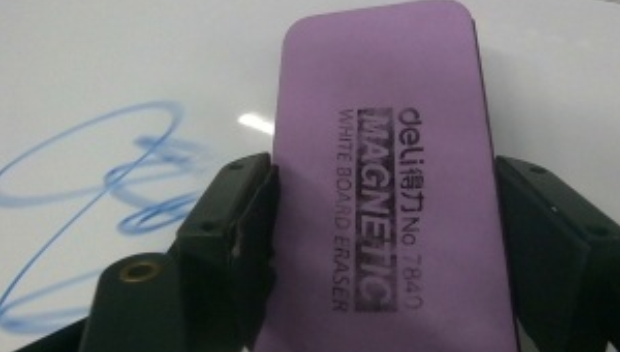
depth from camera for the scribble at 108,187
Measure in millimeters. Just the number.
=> 150
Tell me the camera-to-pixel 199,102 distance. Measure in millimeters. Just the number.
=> 156
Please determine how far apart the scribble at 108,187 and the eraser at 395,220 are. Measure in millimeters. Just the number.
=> 105
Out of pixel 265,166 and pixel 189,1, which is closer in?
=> pixel 265,166
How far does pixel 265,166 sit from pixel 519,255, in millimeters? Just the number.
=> 51
